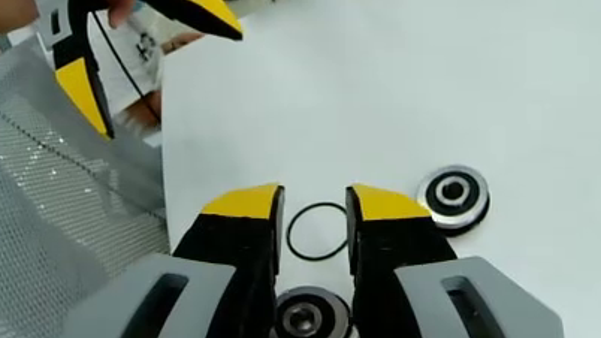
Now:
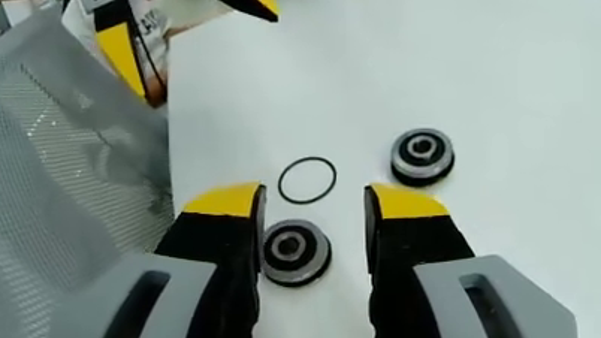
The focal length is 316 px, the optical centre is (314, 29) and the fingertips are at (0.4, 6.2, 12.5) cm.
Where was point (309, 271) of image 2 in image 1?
out of view
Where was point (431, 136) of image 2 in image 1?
[462, 176]
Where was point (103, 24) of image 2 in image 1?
[62, 61]
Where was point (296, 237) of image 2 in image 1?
[310, 308]
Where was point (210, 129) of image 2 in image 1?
[200, 162]
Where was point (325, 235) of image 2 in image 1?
[344, 304]
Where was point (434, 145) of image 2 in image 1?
[466, 188]
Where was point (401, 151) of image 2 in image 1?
[428, 196]
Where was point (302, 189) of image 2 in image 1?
[314, 243]
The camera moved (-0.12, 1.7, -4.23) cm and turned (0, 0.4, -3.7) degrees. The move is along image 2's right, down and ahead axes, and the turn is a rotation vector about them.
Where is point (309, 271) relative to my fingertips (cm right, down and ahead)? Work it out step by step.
In image 1: out of view, so can't triangulate
Depth ≈ 13.0 cm
Right of the camera ≈ -0.3 cm
Down from the camera ≈ 12.6 cm
From the fingertips = (right, down, depth) - fingertips = (-0.3, 12.6, 13.0) - (0.4, 6.2, 12.5) = (-0.7, 6.4, 0.5) cm
Between the fingers? no
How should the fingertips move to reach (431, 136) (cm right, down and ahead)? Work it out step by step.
In image 1: (462, 176)
Lens distortion: too large to triangulate
Depth ≈ 19.5 cm
Right of the camera ≈ 7.9 cm
Down from the camera ≈ 7.2 cm
From the fingertips = (right, down, depth) - fingertips = (7.9, 7.2, 19.5) - (0.4, 6.2, 12.5) = (7.5, 1.0, 7.0) cm
Between the fingers? no
